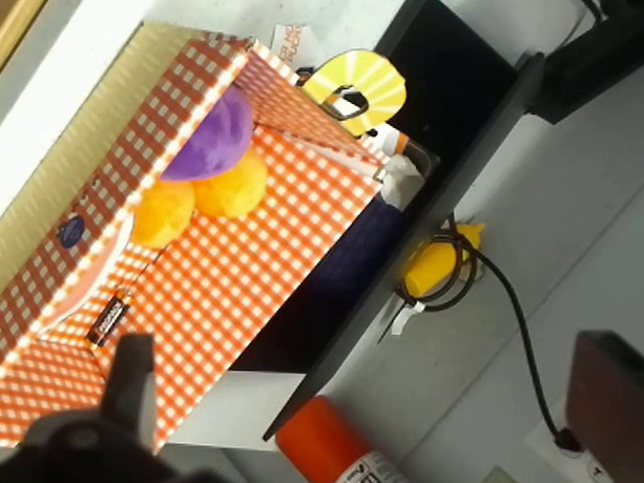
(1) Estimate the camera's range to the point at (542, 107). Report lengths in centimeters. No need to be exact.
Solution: Roughly 83 cm.
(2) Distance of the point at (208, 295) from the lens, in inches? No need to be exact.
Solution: Roughly 21 in.
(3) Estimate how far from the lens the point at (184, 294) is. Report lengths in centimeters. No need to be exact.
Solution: Roughly 55 cm.
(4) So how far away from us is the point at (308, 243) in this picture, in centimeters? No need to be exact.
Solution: Roughly 53 cm.
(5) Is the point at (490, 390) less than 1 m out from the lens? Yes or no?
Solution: Yes.
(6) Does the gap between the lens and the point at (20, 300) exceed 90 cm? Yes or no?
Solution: No.
